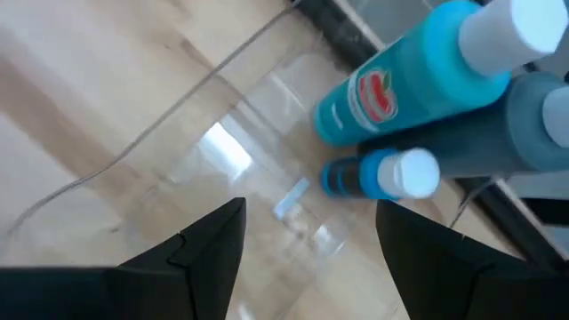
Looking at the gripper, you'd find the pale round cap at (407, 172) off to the right in this shot.
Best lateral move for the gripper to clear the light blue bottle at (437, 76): left.
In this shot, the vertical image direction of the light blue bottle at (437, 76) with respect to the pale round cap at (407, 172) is up.
